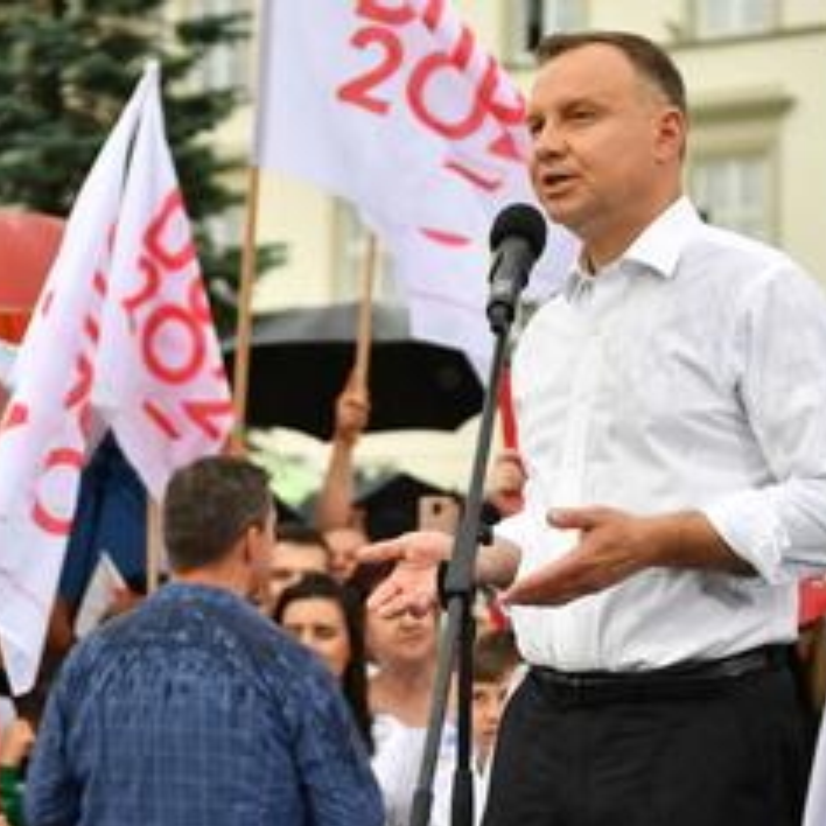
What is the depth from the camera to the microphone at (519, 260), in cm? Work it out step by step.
Edge pixels: (533, 205), (491, 331)
True span parallel to the image plane: about 18.7 cm
Apparent span = sqrt((533 - 491)^2 + (331 - 205)^2) = 133 px
Focal length: about 2800 px
Distance = focal length * true span / apparent span = 2800 * 18.7 / 133 = 393.7 cm
